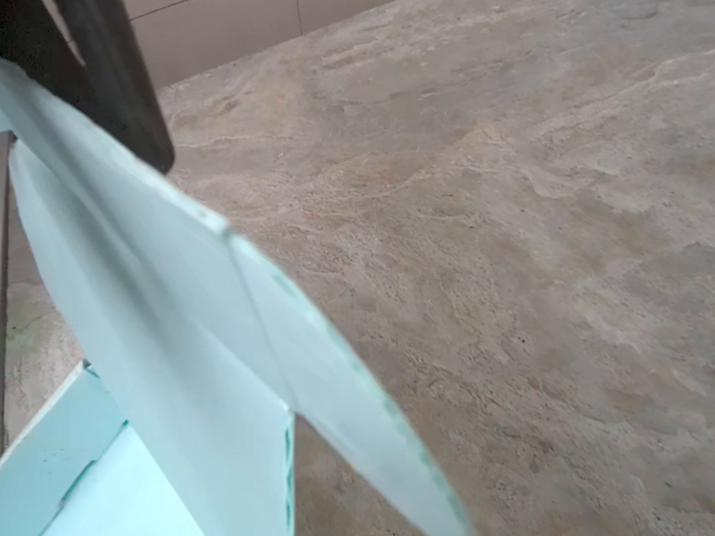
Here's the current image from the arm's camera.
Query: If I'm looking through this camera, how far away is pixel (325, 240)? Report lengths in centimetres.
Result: ~39.9 centimetres
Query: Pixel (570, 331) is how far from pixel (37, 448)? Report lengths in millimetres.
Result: ~294 millimetres
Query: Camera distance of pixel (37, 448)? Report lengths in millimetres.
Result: ~196 millimetres
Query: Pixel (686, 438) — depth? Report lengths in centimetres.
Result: ~30.2 centimetres
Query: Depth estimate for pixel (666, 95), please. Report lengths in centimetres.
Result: ~46.8 centimetres
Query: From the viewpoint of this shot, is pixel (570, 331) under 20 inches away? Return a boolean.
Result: true
